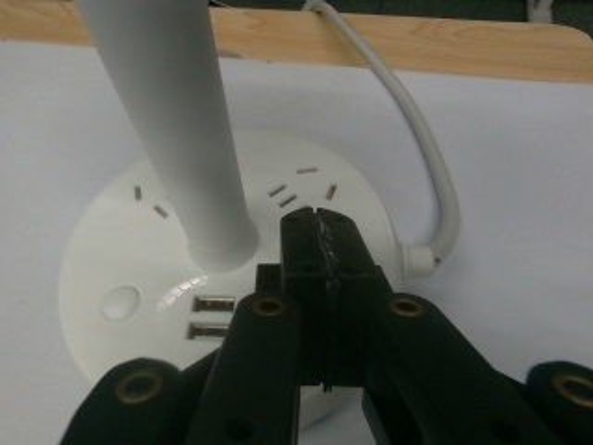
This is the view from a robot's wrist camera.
what is distance between point x=325, y=39 and point x=336, y=178
Report lengths in cm. about 18.9 cm
closer one? point x=65, y=264 / point x=291, y=125 point x=65, y=264
For point x=336, y=178 and point x=91, y=349, how much farther from the camera is the first, in cm? about 3.6 cm
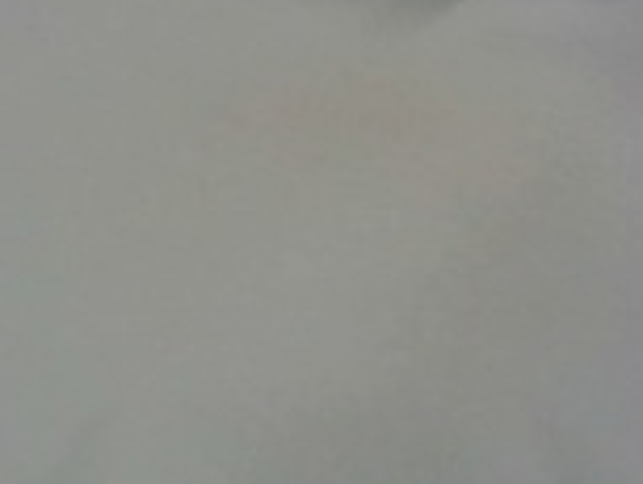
what is distance between point x=102, y=191 and point x=296, y=35
Report lengths in cm. about 12.1 cm
closer one? point x=296, y=35 / point x=321, y=174 point x=321, y=174
For point x=300, y=145 and point x=136, y=431, how much farther from the camera is the first, in cm? about 9.4 cm
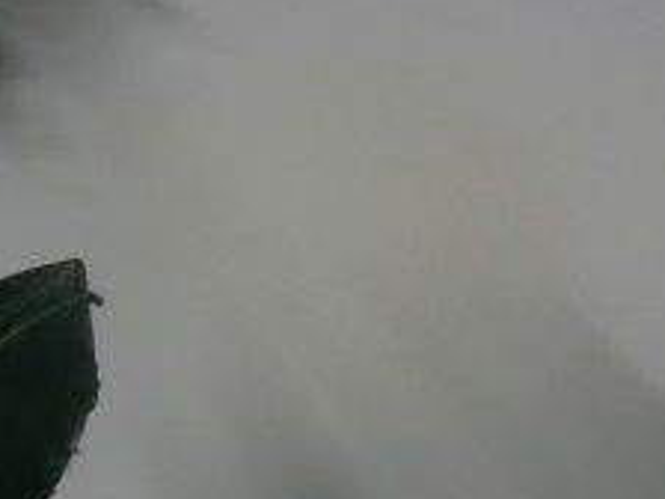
what is distance between point x=390, y=78 and point x=114, y=93
Report lengths in cm. about 12.7 cm
closer one? point x=360, y=292 / point x=114, y=93 point x=360, y=292
For point x=78, y=248 and point x=651, y=301, how much farther from the camera is the first, in cm? about 3.9 cm
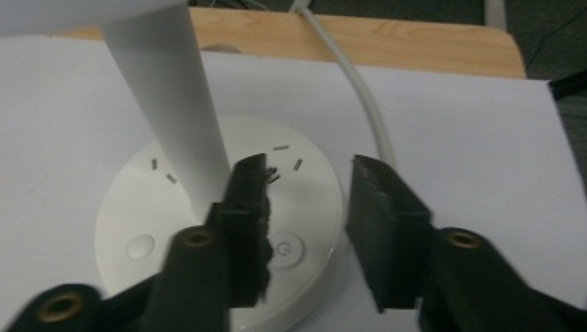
what is distance between point x=114, y=189 and point x=387, y=110
Report lengths in cm. about 17.6 cm
closer one? point x=571, y=39 / point x=471, y=181 point x=471, y=181
For point x=197, y=11 and point x=327, y=259, how much farther from the camera is the first, in cm? about 21.7 cm
